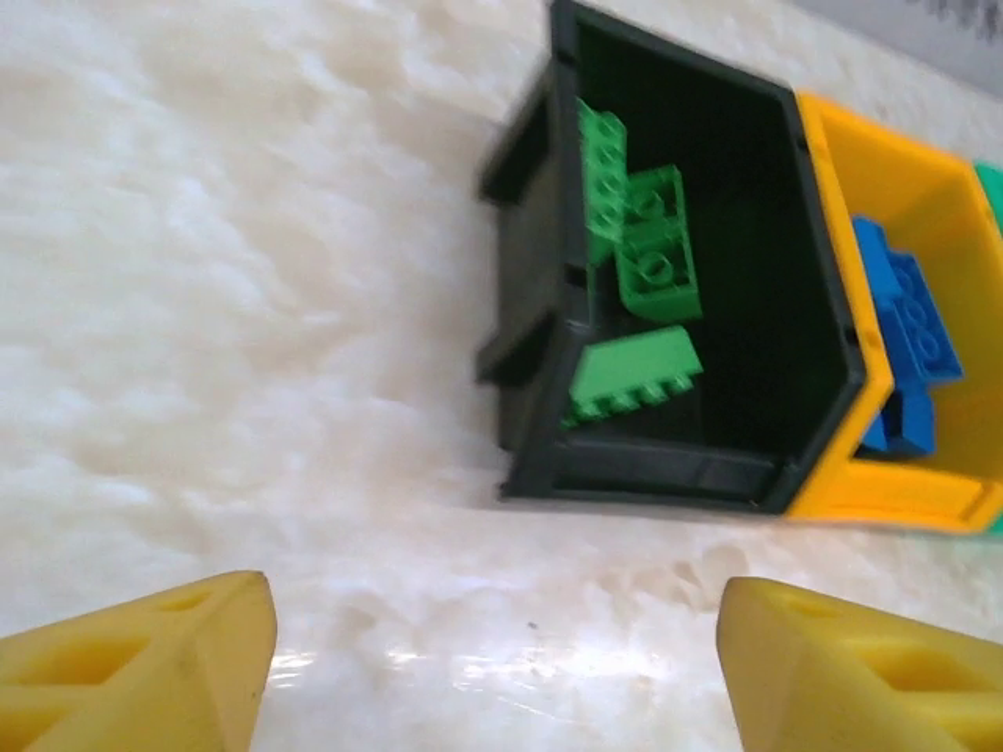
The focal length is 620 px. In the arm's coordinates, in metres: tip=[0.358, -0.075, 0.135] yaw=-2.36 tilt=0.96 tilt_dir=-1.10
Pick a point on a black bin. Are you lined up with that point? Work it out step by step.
Black bin: pixel (525, 337)
Going straight down, the gripper lands at: (340, 636)
Error right in the picture ~ 0.040 m
Error up in the picture ~ 0.090 m
Picture right, in the arm's axes = (cos(yaw), sin(yaw)) = (cos(-2.36), sin(-2.36)) = (-0.710, -0.704)
Picture up, in the arm's axes = (-sin(yaw), cos(yaw)) = (0.704, -0.710)
Move = error right * picture right + error up * picture up = 0.040 * (-0.710, -0.704) + 0.090 * (0.704, -0.710) = (0.035, -0.092) m
Target = tip + move = (0.358, -0.075) + (0.035, -0.092) = (0.393, -0.167) m
Distance to move = sqrt(0.035**2 + (-0.092)**2) = 0.098 m
Lined up (within 0.02 m)? 0.098 >= 0.02, so no
